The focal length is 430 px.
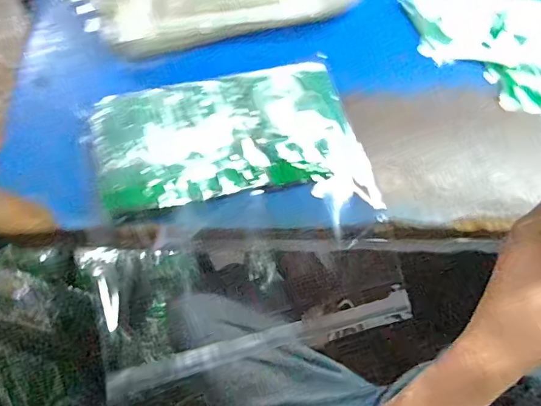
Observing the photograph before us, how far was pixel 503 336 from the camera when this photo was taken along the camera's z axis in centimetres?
27.9

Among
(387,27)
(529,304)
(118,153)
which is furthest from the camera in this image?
(387,27)

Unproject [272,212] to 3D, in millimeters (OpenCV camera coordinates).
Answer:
(2, 10, 474)

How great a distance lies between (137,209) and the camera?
45.0 centimetres

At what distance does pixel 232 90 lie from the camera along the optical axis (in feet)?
1.619

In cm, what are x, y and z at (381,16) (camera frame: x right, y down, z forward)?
(14.4, -24.3, 56.6)

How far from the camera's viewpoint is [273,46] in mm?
539

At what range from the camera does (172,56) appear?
527mm

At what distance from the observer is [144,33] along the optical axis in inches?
20.55

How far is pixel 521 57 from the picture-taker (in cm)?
54.6

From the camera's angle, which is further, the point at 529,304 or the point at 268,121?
the point at 268,121

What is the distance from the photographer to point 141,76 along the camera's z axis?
0.524m

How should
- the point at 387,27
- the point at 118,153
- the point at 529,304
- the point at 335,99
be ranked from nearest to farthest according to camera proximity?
the point at 529,304 → the point at 118,153 → the point at 335,99 → the point at 387,27

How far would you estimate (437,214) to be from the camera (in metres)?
0.473

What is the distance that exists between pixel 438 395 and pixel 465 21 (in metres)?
0.466

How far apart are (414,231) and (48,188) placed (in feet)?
1.326

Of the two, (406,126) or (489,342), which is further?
(406,126)

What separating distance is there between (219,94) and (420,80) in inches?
9.88

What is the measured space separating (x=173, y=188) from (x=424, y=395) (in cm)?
30.0

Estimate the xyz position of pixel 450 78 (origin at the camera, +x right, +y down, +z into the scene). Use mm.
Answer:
(223, -155, 544)

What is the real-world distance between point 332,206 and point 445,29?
0.955 ft

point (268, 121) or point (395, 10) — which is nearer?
point (268, 121)

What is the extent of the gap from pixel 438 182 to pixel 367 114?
4.47 inches
